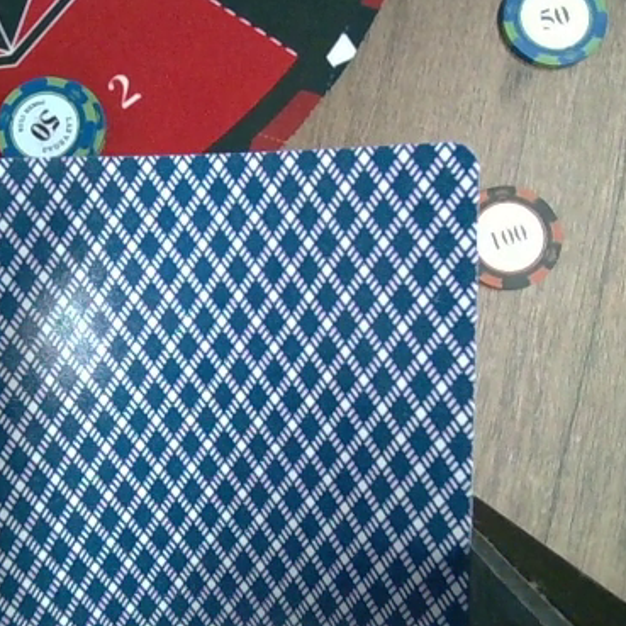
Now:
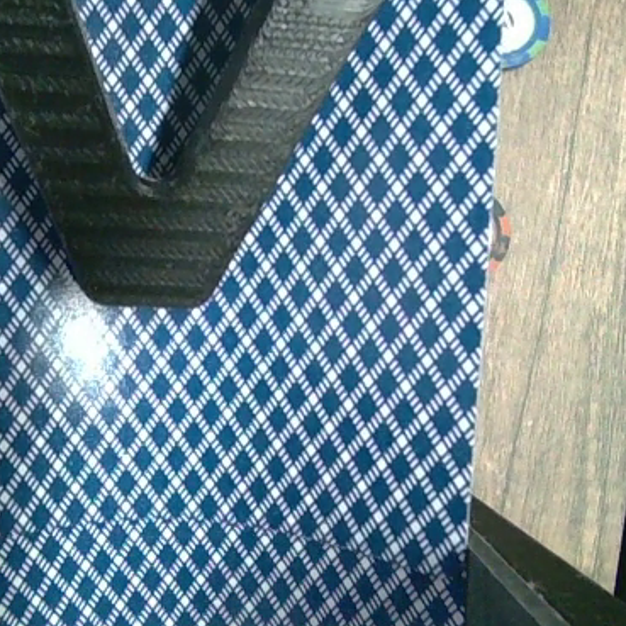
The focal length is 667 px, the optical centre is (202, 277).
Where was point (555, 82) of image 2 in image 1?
[611, 81]
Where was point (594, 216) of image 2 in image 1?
out of view
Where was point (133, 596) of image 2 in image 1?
on the gripper
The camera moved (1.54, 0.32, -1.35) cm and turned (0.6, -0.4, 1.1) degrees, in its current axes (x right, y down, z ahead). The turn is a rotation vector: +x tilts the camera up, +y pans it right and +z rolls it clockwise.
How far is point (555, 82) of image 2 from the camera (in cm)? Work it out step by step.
In image 1: (611, 81)
Lens distortion: too large to triangulate
Estimated depth ≈ 27.1 cm
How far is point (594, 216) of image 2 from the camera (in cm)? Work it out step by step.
In image 1: out of view, so can't triangulate
Estimated depth ≈ 26.4 cm
